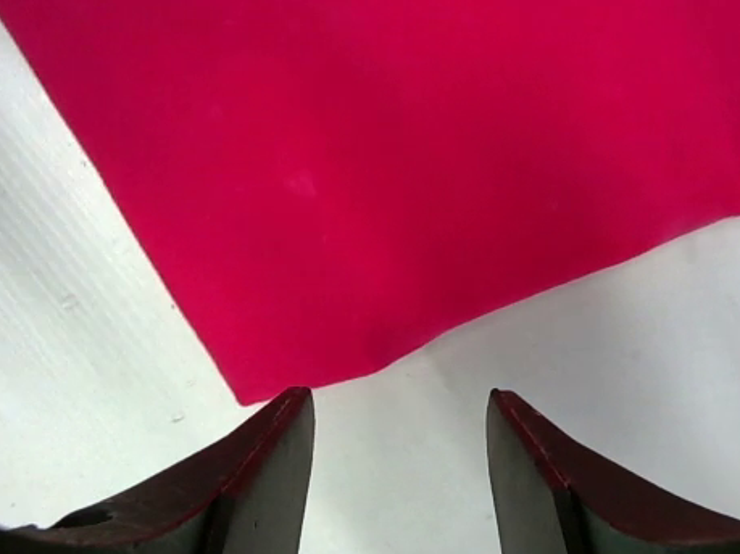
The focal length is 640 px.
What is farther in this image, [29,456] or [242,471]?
[29,456]

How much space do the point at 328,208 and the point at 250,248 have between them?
0.089ft

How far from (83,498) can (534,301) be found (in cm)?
18.2

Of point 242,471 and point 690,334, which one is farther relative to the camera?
point 690,334

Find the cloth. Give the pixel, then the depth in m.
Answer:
(436, 139), 0.176 m

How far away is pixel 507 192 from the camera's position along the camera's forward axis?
179 millimetres

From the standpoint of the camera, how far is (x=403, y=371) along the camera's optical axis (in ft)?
0.68

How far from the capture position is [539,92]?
0.555 ft

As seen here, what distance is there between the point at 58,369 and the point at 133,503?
162mm

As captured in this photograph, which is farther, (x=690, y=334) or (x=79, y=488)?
(x=79, y=488)

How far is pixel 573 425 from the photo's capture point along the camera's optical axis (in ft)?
0.68

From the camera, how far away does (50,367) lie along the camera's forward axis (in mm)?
222

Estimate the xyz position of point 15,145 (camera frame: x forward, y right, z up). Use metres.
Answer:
(0.199, -0.108, 0.040)

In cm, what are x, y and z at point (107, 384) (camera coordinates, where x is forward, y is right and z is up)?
(22.2, -9.1, -3.7)

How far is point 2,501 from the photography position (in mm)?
244

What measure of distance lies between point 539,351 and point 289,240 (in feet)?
0.28

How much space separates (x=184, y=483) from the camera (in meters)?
0.09

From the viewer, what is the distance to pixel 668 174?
0.575 feet
